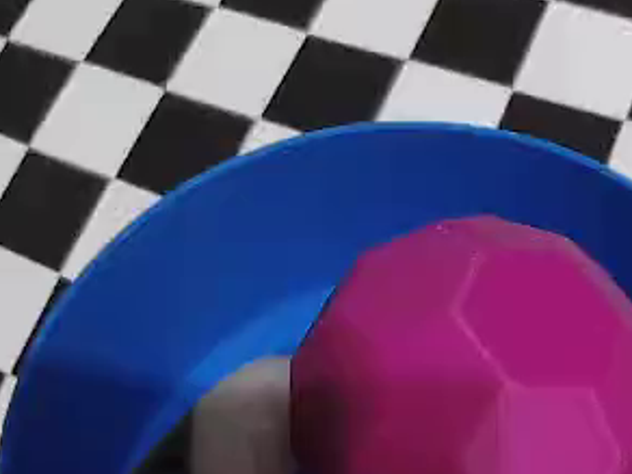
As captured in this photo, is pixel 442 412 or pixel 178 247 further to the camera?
pixel 178 247

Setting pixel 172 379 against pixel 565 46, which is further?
pixel 565 46

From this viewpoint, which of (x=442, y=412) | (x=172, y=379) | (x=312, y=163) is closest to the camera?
(x=442, y=412)

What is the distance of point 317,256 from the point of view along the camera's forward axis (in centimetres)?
18.4

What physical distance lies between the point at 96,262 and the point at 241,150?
0.06 metres

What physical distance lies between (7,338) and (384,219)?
0.236ft

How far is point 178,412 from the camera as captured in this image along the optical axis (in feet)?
0.61

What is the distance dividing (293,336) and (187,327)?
2.0 centimetres

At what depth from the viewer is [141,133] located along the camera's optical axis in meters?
0.21

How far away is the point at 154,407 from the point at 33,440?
34mm

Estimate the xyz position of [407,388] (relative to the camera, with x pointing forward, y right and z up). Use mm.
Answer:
(102, 8, -13)

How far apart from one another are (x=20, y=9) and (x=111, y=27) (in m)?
0.02

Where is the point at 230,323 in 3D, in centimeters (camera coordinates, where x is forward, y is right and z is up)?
(18.7, -1.4, -1.4)

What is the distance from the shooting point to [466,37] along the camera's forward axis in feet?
0.70

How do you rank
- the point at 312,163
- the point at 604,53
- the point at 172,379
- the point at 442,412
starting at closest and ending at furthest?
the point at 442,412 → the point at 312,163 → the point at 172,379 → the point at 604,53

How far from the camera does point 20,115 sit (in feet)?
0.73

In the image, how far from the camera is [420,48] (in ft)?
0.70

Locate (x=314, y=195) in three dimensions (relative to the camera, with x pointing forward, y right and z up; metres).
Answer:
(0.170, 0.000, 0.006)

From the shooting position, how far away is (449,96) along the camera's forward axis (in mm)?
207

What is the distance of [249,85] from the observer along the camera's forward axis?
0.708 ft

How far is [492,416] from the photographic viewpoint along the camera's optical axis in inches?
3.86

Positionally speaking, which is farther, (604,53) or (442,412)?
(604,53)
